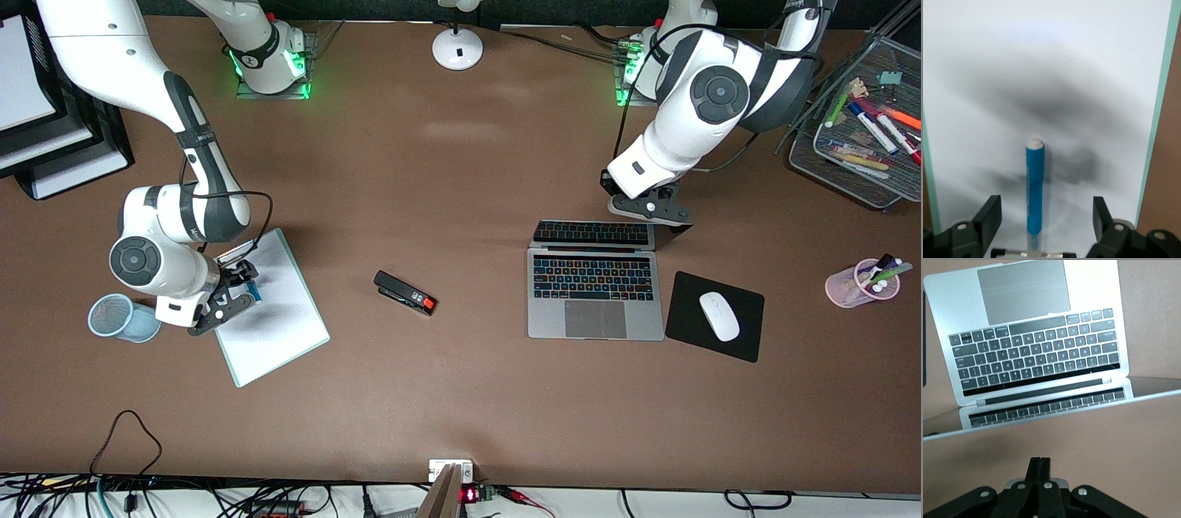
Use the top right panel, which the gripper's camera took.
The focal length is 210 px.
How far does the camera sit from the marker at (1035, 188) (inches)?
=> 7.9 inches from the camera.
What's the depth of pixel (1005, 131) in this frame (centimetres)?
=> The camera is 19.8 centimetres from pixel (1005, 131).
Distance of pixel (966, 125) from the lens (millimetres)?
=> I'd say 198 millimetres.
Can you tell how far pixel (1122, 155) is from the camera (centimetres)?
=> Roughly 19.8 centimetres from the viewpoint.
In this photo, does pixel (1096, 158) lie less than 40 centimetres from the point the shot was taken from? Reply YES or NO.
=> YES
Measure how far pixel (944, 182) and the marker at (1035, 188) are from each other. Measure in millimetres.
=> It's about 95 millimetres.
